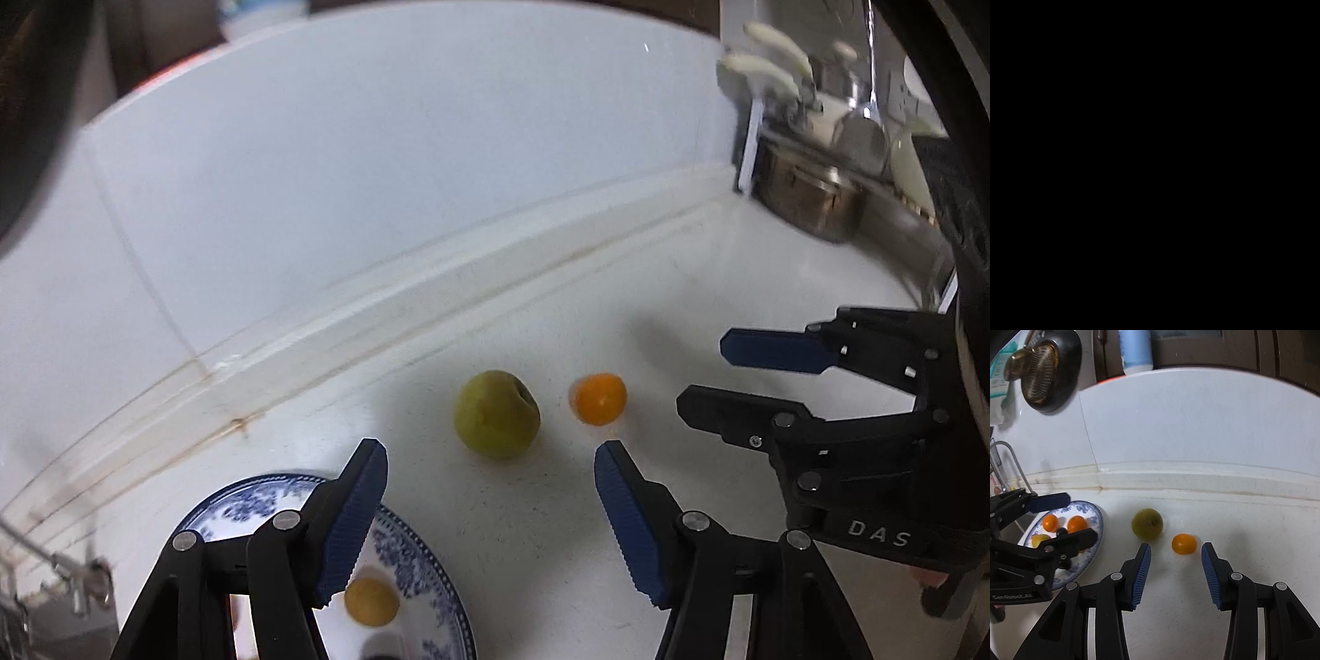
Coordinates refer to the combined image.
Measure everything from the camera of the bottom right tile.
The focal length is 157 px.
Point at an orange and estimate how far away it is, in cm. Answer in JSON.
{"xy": [1184, 544], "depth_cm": 21.0}
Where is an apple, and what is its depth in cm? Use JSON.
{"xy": [1147, 524], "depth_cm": 22.1}
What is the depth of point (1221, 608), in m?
0.07
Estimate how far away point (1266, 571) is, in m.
0.19
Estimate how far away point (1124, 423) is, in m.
0.26
